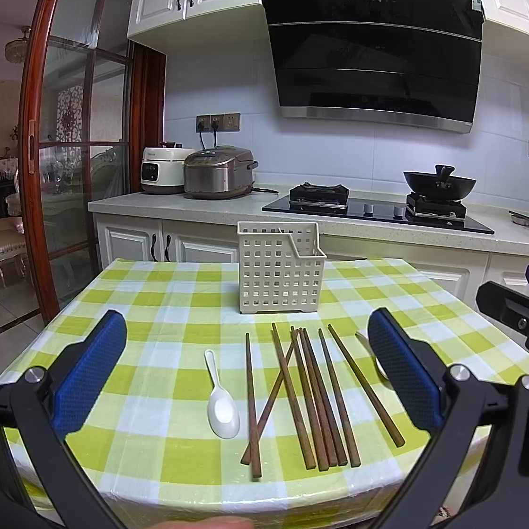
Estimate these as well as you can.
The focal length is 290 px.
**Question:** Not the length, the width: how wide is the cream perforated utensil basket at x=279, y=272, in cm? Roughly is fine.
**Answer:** About 14 centimetres

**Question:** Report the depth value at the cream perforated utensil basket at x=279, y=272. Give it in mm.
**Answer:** About 478 millimetres

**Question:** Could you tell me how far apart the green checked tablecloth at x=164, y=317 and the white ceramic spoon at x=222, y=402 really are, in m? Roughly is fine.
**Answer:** About 0.24 metres

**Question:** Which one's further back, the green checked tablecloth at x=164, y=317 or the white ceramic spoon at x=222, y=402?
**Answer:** The green checked tablecloth

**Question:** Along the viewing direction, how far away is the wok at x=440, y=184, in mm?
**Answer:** About 828 millimetres

